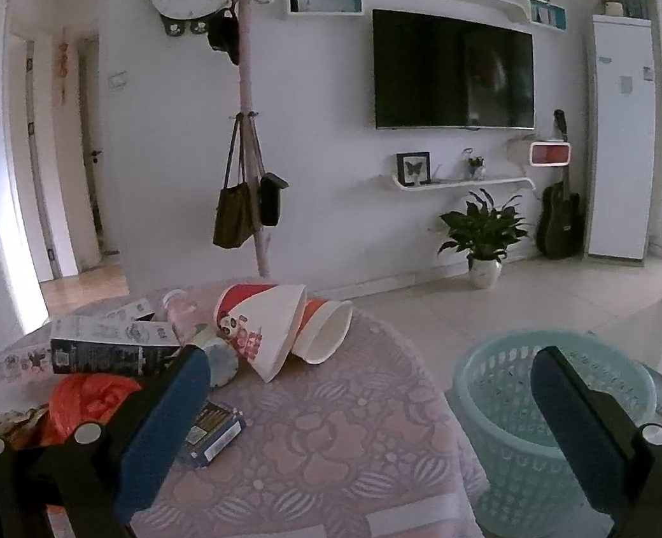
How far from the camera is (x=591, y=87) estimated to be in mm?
1944

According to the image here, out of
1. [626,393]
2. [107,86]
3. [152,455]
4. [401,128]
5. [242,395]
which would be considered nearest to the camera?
[152,455]

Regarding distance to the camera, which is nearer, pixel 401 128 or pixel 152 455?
pixel 152 455

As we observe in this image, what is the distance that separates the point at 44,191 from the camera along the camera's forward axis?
2432mm

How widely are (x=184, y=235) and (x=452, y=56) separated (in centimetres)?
161.2

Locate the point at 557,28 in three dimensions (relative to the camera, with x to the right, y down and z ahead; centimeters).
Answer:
(140.8, -153.2, 184.0)

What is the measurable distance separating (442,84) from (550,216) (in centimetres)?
111.9

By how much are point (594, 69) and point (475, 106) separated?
947 millimetres

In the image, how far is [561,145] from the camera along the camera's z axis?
2.021 m

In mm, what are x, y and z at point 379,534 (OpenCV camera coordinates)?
(24, 162, 198)

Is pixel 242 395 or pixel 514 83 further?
pixel 514 83

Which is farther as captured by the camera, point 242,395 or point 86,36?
point 86,36

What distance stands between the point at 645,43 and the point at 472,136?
1.372 metres

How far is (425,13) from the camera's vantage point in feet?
5.350

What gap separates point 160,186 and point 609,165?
2558 mm

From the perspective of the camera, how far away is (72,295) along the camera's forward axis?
2.351 m

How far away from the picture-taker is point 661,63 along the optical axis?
1.619 metres

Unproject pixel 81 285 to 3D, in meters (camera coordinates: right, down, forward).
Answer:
(-1.886, 0.150, 2.525)

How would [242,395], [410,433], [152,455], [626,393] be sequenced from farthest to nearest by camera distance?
[626,393] → [242,395] → [410,433] → [152,455]

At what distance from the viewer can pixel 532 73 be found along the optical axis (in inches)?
74.55

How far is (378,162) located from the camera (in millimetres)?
1880

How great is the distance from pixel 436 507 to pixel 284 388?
17.4 cm

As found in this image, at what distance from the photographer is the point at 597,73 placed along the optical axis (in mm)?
1779
